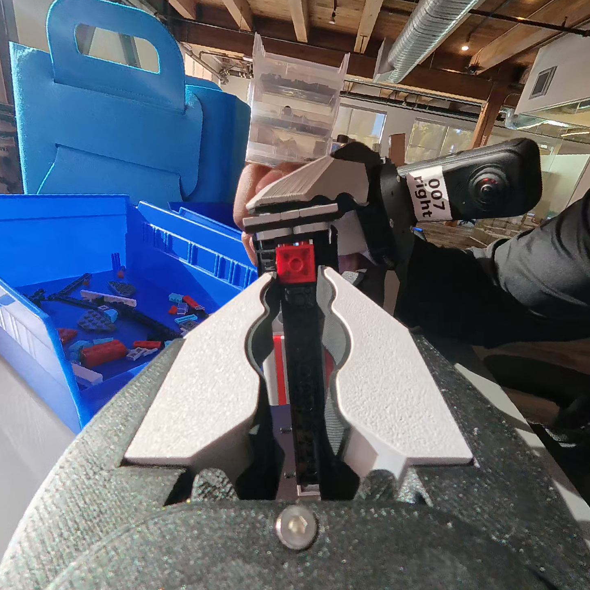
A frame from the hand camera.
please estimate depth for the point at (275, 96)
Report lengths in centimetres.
about 158.3 centimetres
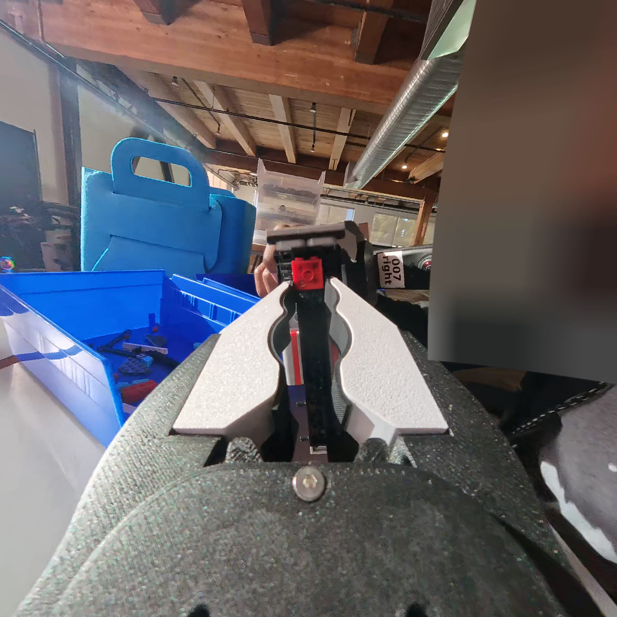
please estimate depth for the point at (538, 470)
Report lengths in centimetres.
about 29.7 centimetres
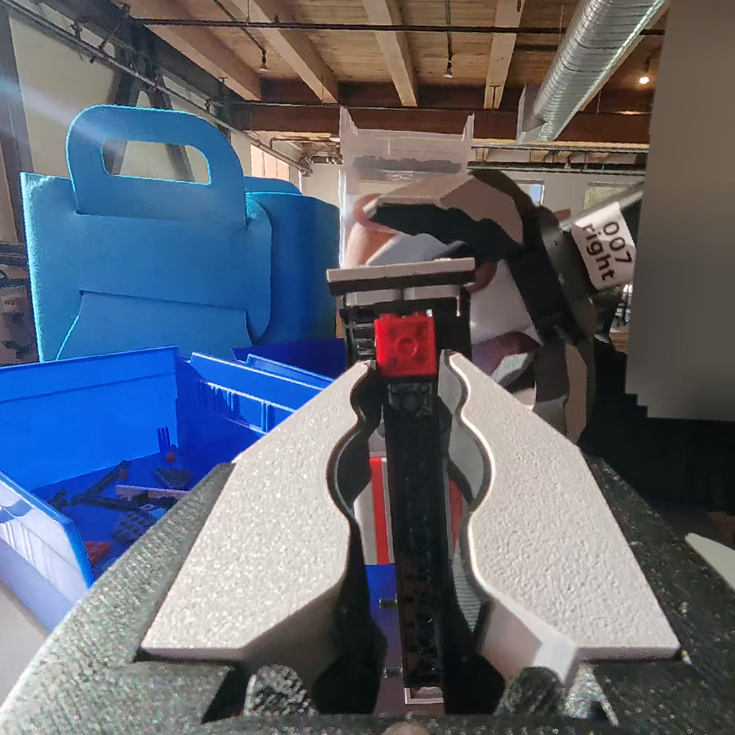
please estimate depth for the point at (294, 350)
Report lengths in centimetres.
about 57.3 centimetres
